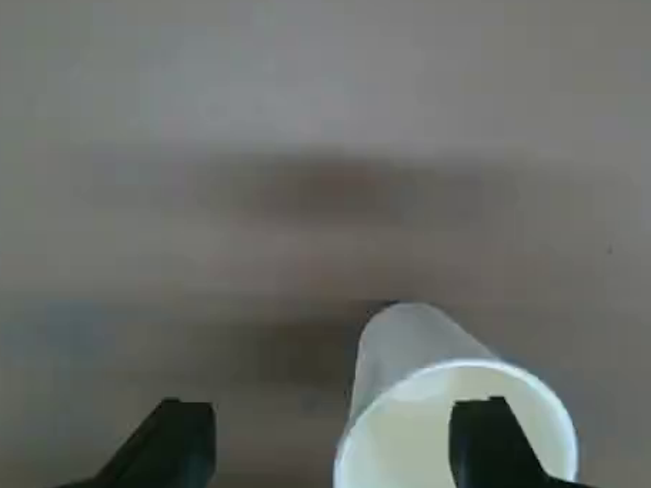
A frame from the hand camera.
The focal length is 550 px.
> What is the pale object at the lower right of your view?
It's a white cup with its open end facing me.
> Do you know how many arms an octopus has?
Eight arms.
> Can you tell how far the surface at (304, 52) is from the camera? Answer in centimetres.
25.7 cm.
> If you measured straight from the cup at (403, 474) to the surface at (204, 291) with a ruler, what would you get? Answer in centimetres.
12.7 cm.
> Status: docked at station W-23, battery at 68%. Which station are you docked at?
I'm docked at station W-23.
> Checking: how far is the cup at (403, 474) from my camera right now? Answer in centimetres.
21.3 cm.
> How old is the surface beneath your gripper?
I can't tell its age from the photo.
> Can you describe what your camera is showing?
I see a white cup between my dark gripper fingers, over a blurry greyish-brown surface.
